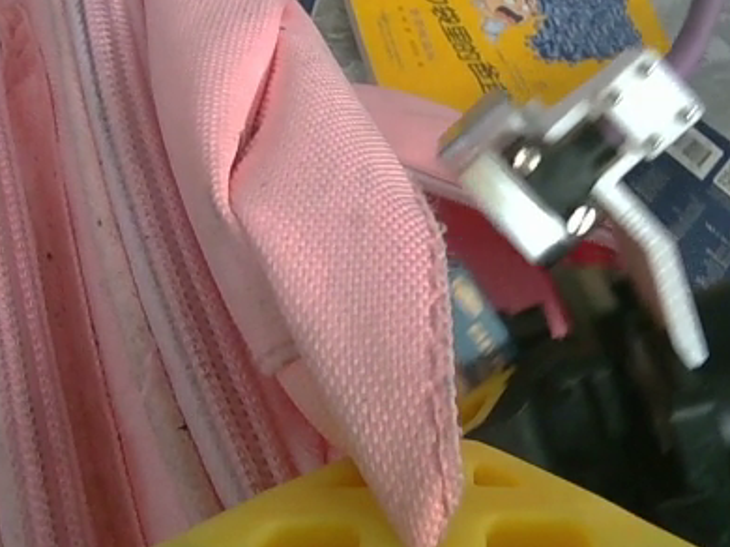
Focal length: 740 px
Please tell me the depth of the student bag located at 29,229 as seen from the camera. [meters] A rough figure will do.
0.11m.
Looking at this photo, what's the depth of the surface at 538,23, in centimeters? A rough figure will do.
47cm.
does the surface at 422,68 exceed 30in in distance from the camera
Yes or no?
No.
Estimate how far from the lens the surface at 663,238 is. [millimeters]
165mm.
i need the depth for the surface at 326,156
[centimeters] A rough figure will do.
8cm.
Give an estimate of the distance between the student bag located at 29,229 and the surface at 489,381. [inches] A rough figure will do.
5in.
